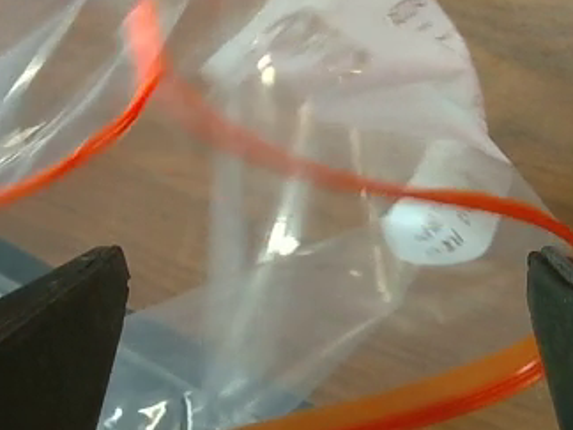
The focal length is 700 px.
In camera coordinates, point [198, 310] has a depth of 39.0 cm.
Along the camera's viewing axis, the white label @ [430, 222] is 31.2 cm out.
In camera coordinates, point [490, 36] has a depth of 29.4 cm.
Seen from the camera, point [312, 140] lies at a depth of 33.4 cm.
